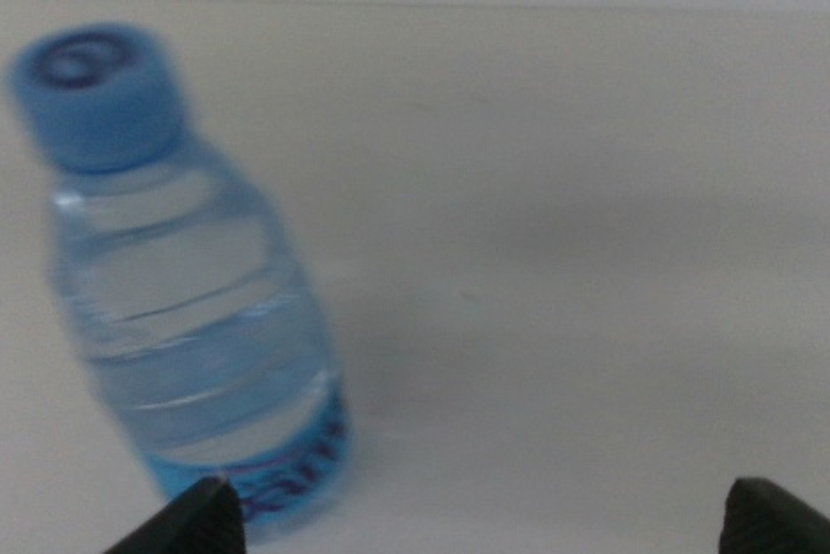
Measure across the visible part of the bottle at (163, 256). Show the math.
Real size ≈ 15.7 cm
Edges: (60, 34), (290, 527)
Size in the image = sqrt((290 - 60)^2 + (527 - 34)^2) = 544 px
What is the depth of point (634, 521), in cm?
27.3
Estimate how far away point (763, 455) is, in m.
0.289
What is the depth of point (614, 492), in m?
0.280
